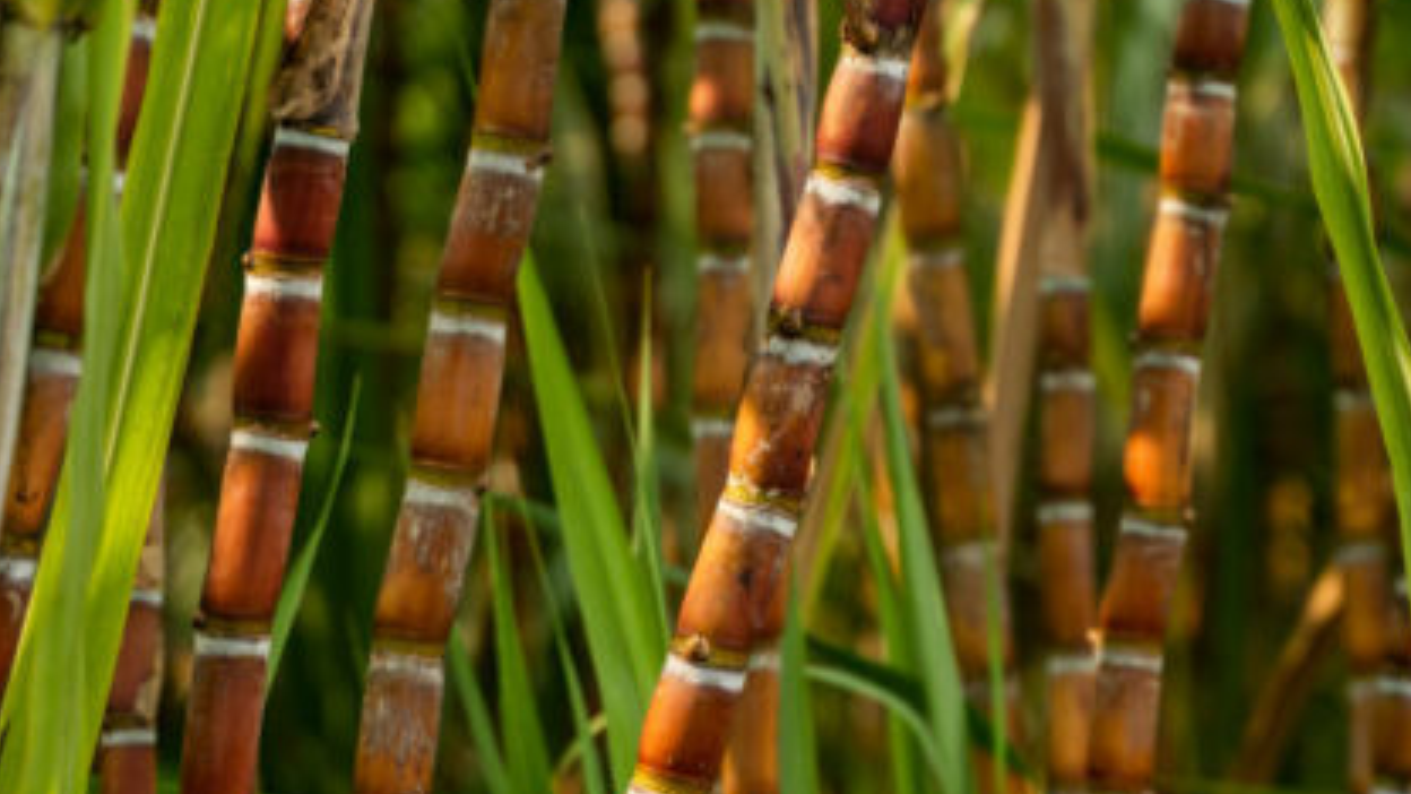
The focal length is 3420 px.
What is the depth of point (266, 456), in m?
1.164
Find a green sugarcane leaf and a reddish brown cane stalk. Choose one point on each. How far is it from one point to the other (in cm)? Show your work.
Green sugarcane leaf: pixel (591, 537), depth ≈ 127.5 cm
Reddish brown cane stalk: pixel (1351, 66), depth ≈ 164.2 cm
Offset in the image plane ≈ 40.5 cm
Depth offset = 164.2 − 127.5 = 36.7 cm
Straight-line distance = √(offset in the image plane² + depth offset²) = √(40.5² + 36.7²) = 54.7 cm
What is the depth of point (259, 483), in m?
1.166
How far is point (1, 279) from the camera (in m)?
1.092
